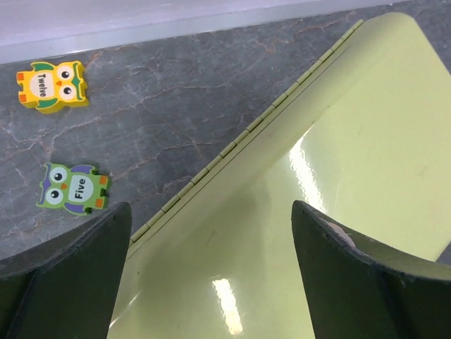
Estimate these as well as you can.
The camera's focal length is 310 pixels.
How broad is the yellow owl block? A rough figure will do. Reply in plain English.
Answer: Side to side, the width of the yellow owl block is about 3 in.
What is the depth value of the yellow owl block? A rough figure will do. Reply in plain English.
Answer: The camera is separated from the yellow owl block by 13 in.
